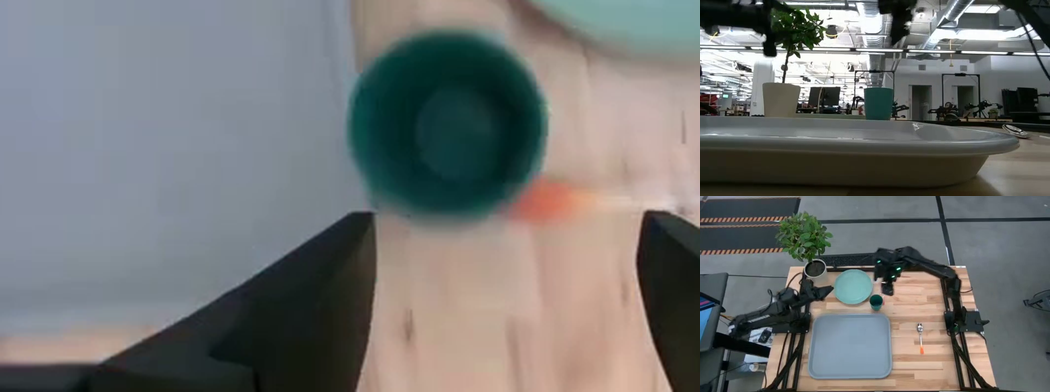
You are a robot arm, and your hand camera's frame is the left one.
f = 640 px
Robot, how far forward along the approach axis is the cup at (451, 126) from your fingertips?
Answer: 8.6in
